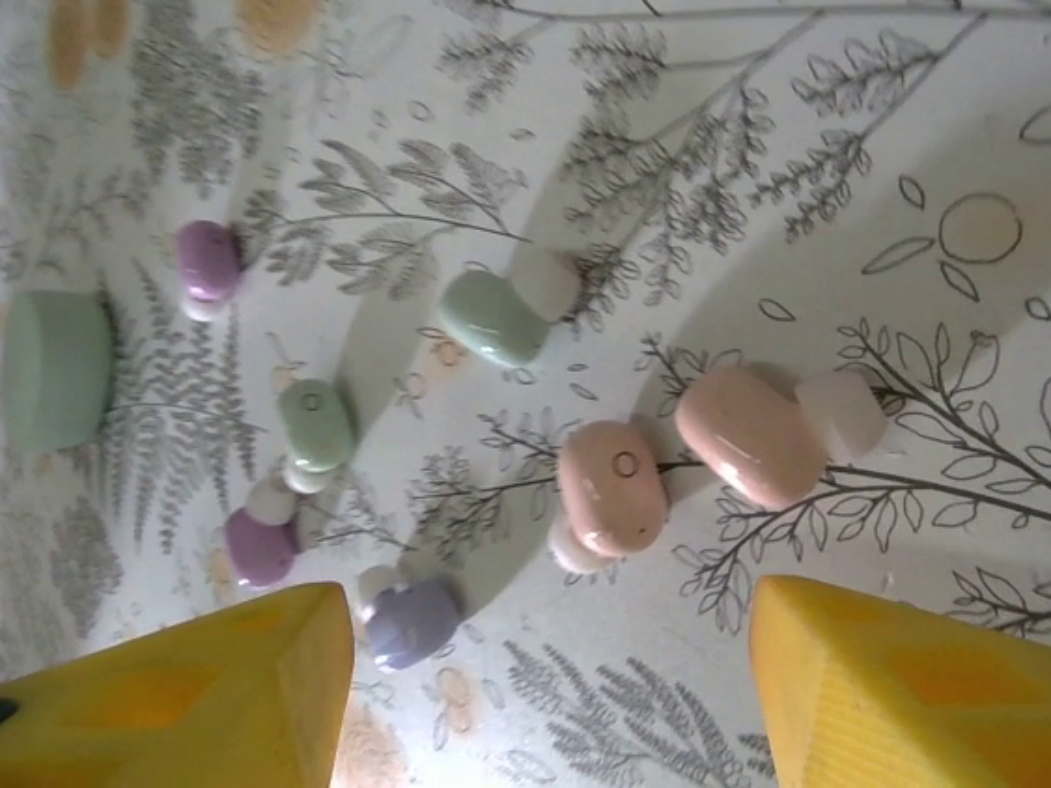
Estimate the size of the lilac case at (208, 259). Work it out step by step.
True size: about 2.1 cm
Edge pixels: (208, 221), (208, 299)
Size in the image = 299 - 221 = 78 px
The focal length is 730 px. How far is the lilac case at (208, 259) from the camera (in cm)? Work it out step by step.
Distance from the camera = focal length * true size / size in the image = 730 * 2.1 / 78 = 19.7 cm
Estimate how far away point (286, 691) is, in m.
0.073
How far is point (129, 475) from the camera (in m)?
0.254
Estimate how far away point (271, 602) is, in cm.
8.4
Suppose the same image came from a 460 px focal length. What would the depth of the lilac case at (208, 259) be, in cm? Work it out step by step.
Distance from the camera = focal length * true size / size in the image = 460 * 2.1 / 78 = 12.4 cm
